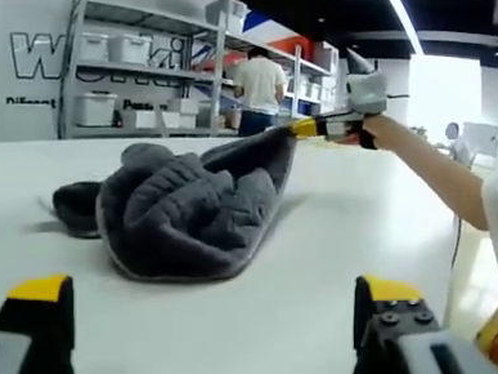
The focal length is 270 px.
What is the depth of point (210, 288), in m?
0.209
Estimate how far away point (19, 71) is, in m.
1.998
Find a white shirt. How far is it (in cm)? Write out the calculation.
Location: (260, 75)
Endpoints: (236, 80), (277, 88)
Apparent span = √((277 − 236)² + (88 − 80)²) = 42 px
Actual span ≈ 42.0 cm
Distance from the camera = focal length × actual span ÷ apparent span = 270 × 42.0 ÷ 42 = 270.0 cm
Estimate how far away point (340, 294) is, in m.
0.197
